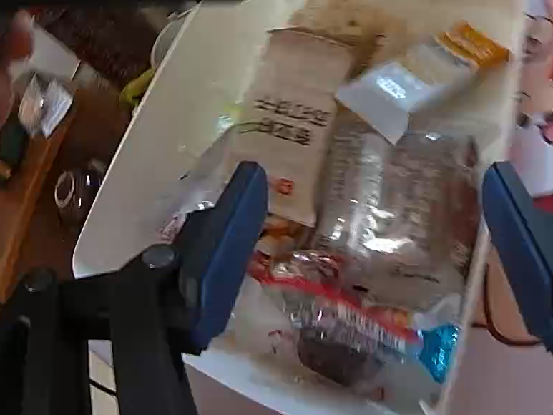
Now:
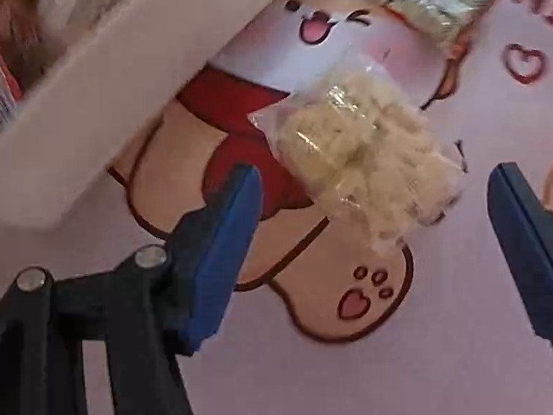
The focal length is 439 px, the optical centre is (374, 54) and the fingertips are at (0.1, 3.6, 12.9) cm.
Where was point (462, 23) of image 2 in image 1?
out of view
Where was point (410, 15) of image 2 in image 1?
out of view
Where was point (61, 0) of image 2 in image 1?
[354, 224]
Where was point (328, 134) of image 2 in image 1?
out of view
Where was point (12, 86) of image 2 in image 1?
[378, 317]
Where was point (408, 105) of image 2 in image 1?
out of view
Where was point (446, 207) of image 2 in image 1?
out of view
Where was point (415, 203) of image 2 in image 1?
out of view
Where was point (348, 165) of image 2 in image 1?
out of view
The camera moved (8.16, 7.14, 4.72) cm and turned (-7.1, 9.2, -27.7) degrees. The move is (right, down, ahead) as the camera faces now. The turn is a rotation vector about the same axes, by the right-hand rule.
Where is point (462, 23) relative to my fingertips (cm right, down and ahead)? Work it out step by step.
In image 1: out of view, so can't triangulate
Estimated depth ≈ 24.3 cm
Right of the camera = (x - centre x) × depth / focal length = (462 - 374) × 24.3 / 439 = 4.9 cm
Down from the camera = (y - centre y) × depth / focal length = (23 - 54) × 24.3 / 439 = -1.7 cm
From the fingertips = (right, down, depth) - fingertips = (4.9, -1.7, 24.3) - (0.1, 3.6, 12.9) = (4.8, -5.3, 11.4) cm
If I closed now, would that point be between the fingertips? no
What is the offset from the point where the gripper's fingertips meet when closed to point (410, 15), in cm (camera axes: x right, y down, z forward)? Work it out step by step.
In image 1: out of view, so can't triangulate
Estimated depth ≈ 25.2 cm
Right of the camera = (x - centre x) × depth / focal length = (410 - 374) × 25.2 / 439 = 2.1 cm
Down from the camera = (y - centre y) × depth / focal length = (15 - 54) × 25.2 / 439 = -2.2 cm
From the fingertips = (right, down, depth) - fingertips = (2.1, -2.2, 25.2) - (0.1, 3.6, 12.9) = (2.0, -5.8, 12.3) cm
If I closed now, would that point be between the fingertips? no
